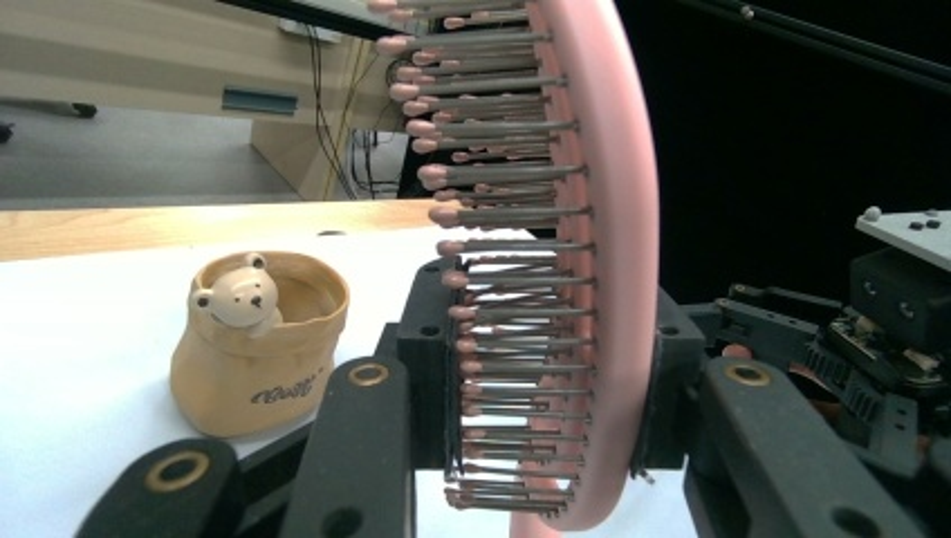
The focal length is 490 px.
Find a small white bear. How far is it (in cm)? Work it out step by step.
Pixel: (238, 299)
Edges: (223, 274), (264, 333)
Size in the image = √((264 − 223)² + (333 − 274)²) = 72 px
Actual size ≈ 3.2 cm
Depth = focal length × actual size / size in the image = 490 × 3.2 / 72 = 21.8 cm
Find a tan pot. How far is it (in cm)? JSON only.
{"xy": [250, 379], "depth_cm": 23.7}
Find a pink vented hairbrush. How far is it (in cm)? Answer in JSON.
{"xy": [523, 81], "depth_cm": 7.3}
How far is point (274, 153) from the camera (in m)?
1.914
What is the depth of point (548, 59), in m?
0.070
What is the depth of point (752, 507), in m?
0.057
